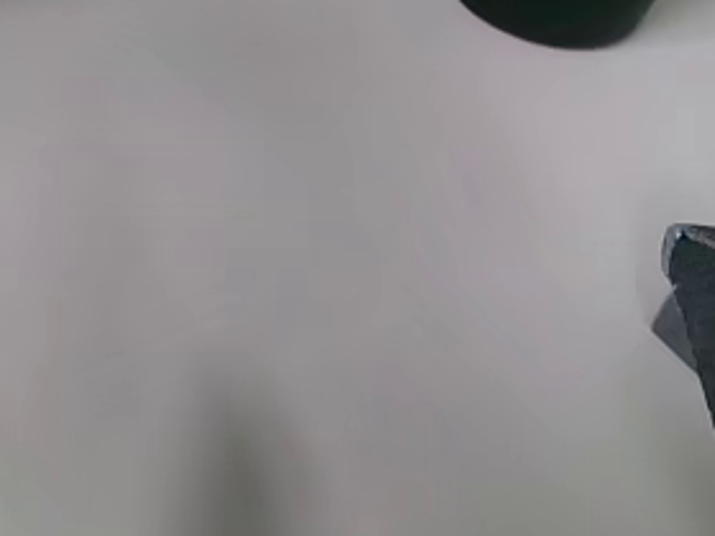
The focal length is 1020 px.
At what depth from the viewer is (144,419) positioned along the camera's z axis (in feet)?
0.601

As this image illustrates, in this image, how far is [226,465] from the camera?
182 millimetres

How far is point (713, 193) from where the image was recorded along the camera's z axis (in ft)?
0.836

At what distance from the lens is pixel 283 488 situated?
18.1 centimetres

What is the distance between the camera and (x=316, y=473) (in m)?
0.185

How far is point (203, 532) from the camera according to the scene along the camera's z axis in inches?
6.80
